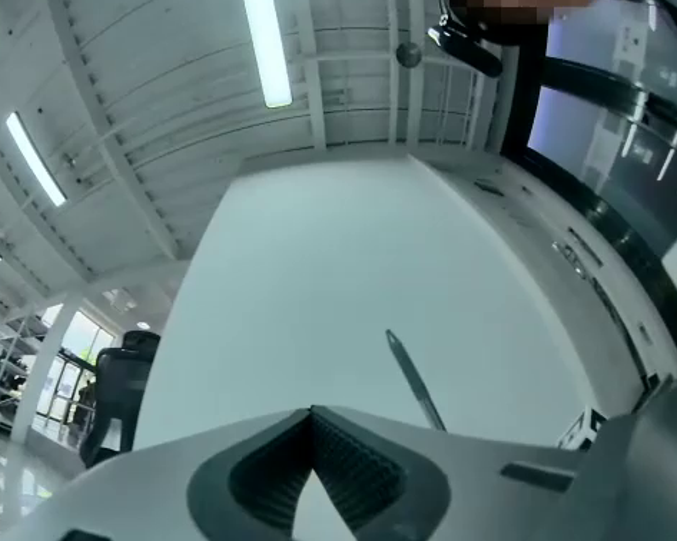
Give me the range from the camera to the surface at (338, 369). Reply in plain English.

The surface at (338, 369) sits 525 millimeters from the camera.

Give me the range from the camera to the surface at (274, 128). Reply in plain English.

The surface at (274, 128) sits 1795 millimeters from the camera.

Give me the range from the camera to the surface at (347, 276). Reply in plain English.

The surface at (347, 276) sits 766 millimeters from the camera.

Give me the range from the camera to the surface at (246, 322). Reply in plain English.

The surface at (246, 322) sits 629 millimeters from the camera.

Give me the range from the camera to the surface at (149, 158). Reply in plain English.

The surface at (149, 158) sits 1612 millimeters from the camera.

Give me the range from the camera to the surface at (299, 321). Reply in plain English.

The surface at (299, 321) sits 633 millimeters from the camera.

